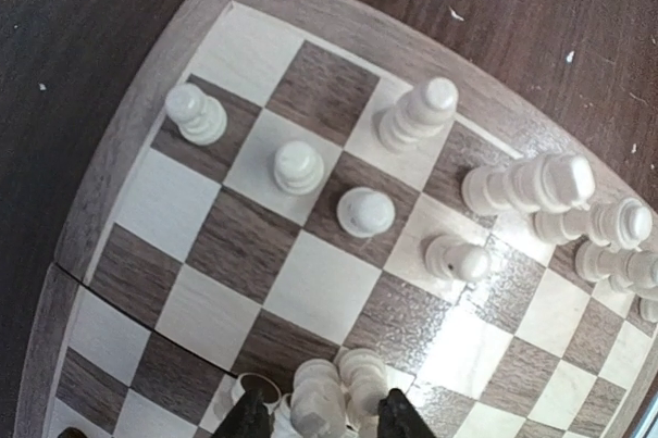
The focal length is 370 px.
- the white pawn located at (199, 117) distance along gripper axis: 40 mm
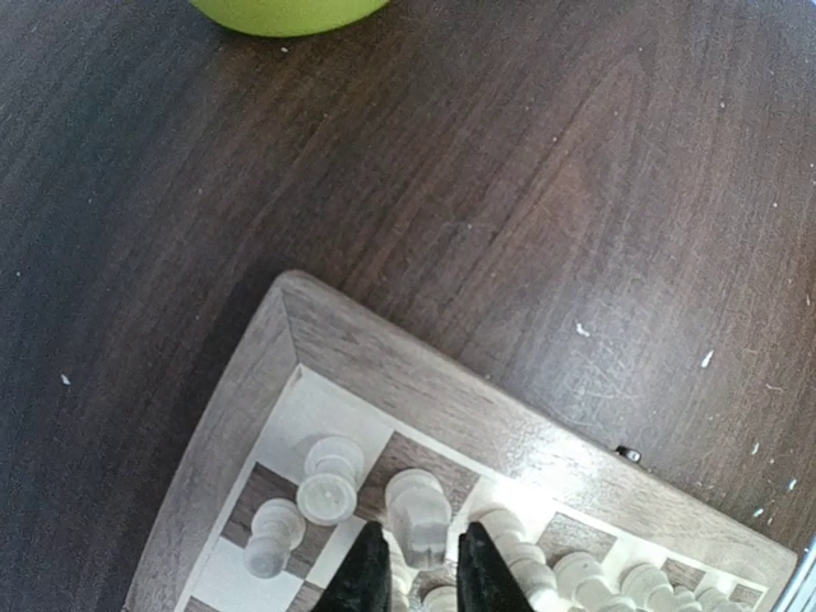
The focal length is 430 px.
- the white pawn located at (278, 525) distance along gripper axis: 10 mm
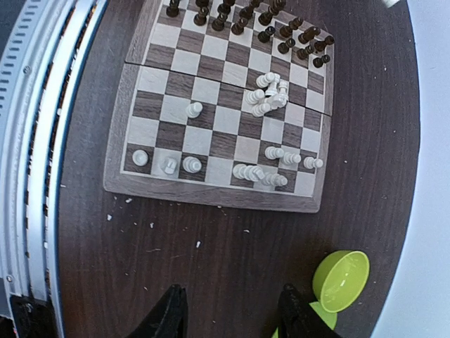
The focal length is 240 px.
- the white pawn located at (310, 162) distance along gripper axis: 220 mm
